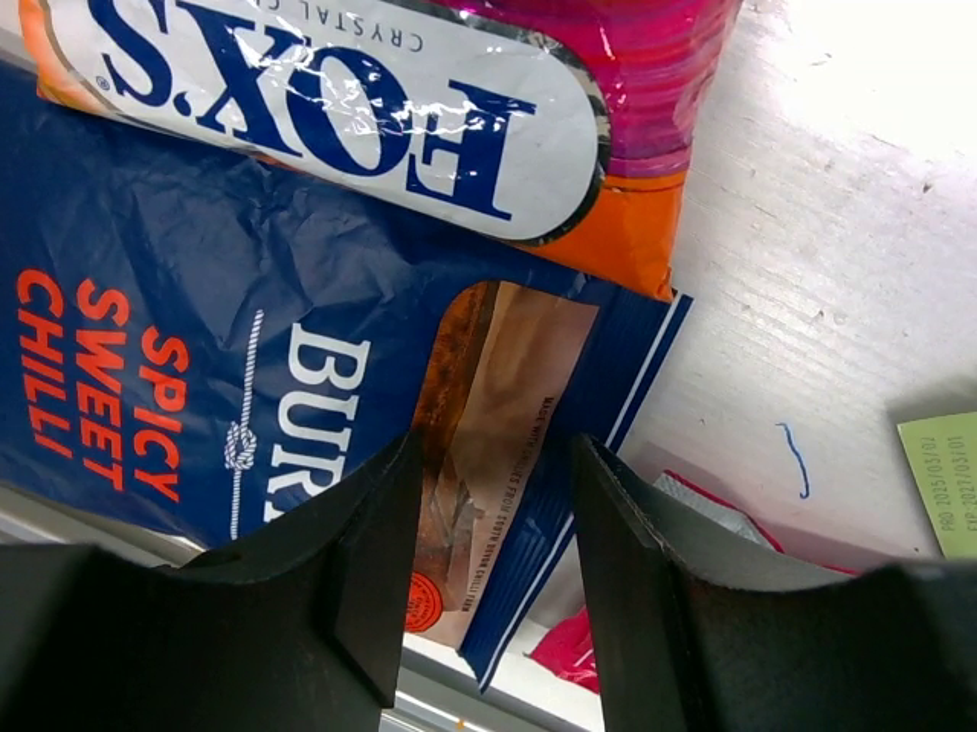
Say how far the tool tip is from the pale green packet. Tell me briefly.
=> Close to 4.0 inches.
